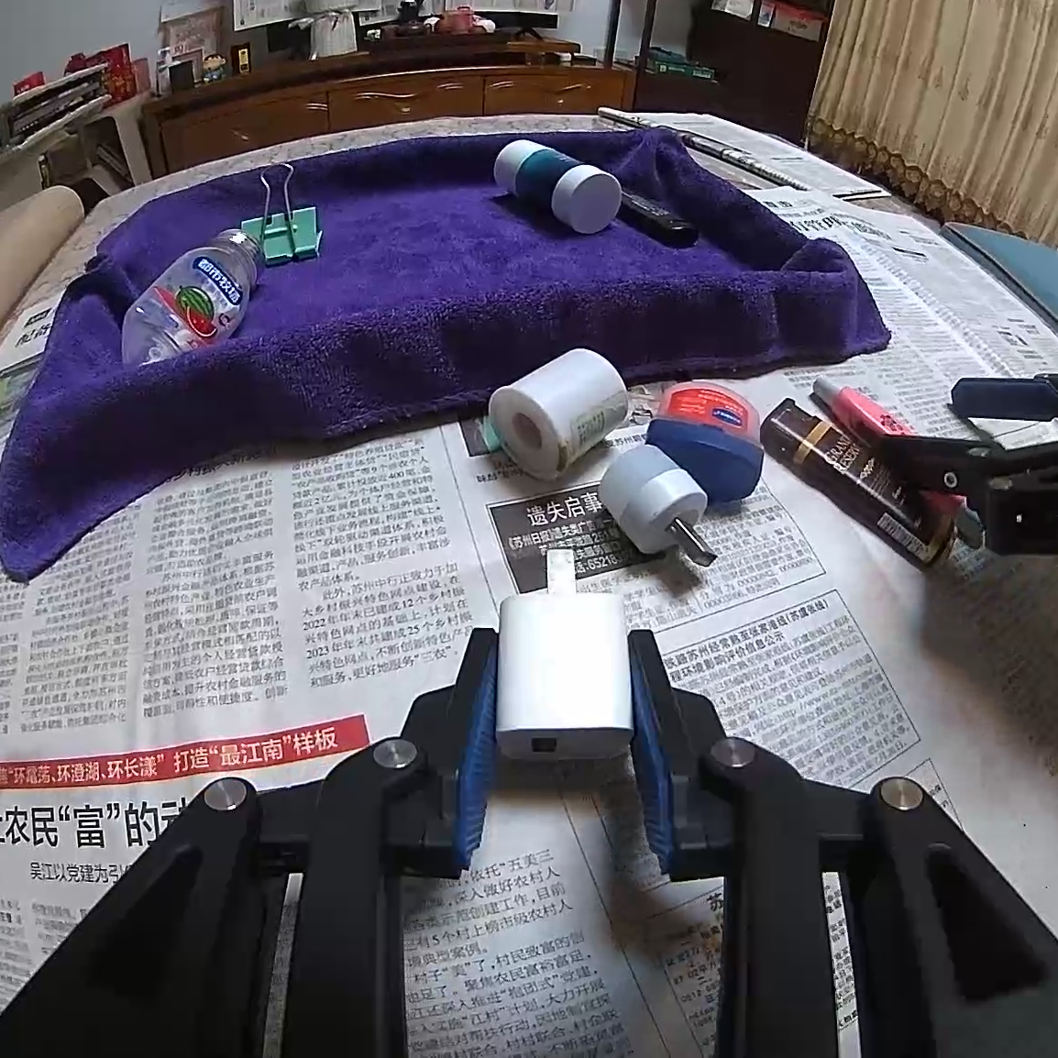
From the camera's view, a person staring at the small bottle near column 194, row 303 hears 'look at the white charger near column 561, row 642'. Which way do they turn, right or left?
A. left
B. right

B

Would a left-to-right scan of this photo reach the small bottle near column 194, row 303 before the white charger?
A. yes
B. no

A

